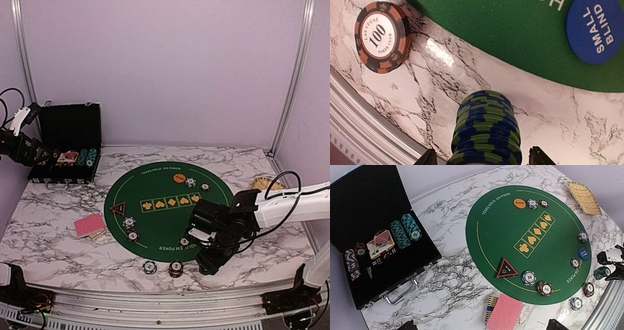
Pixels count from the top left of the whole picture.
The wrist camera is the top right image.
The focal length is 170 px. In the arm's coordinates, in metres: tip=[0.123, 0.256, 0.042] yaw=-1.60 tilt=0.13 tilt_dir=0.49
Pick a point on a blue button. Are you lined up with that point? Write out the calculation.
Blue button: at (595, 26)
Going straight down, the gripper lands at: (483, 157)
Gap right in the picture ≈ 0.070 m
Gap up in the picture ≈ 0.077 m
Picture right, in the arm's axes = (cos(yaw), sin(yaw)) = (cos(-1.60), sin(-1.60)) = (-0.029, -1.000)
Picture up, in the arm's axes = (-sin(yaw), cos(yaw)) = (1.000, -0.029)
Move = gap right * picture right + gap up * picture up = 0.070 * (-0.029, -1.000) + 0.077 * (1.000, -0.029) = (0.075, -0.072) m
Target = tip + move = (0.123, 0.256) + (0.075, -0.072) = (0.198, 0.184) m
Distance to move = sqrt(0.075^2 + (-0.072)^2) = 0.104 m
Lined up (within 0.02 m)? 0.104 >= 0.02, so no
